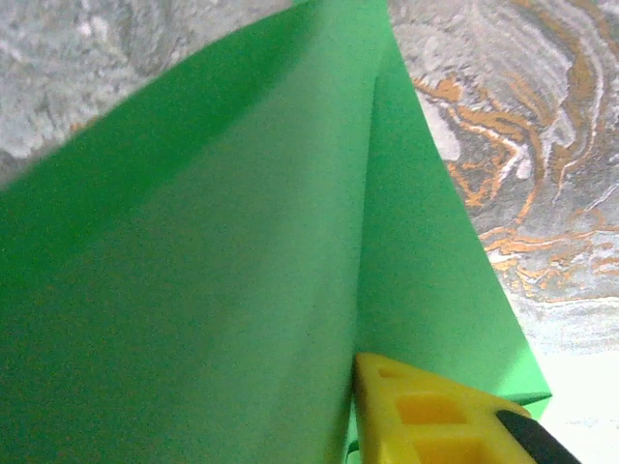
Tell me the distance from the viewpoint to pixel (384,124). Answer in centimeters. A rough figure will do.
8 centimeters

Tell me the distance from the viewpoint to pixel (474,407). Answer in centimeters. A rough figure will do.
6 centimeters

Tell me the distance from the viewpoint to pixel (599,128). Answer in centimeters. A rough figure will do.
9 centimeters

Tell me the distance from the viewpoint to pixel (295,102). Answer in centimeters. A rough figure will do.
8 centimeters

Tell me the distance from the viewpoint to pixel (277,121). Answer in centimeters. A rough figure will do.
8 centimeters

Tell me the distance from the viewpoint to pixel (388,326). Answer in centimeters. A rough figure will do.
9 centimeters

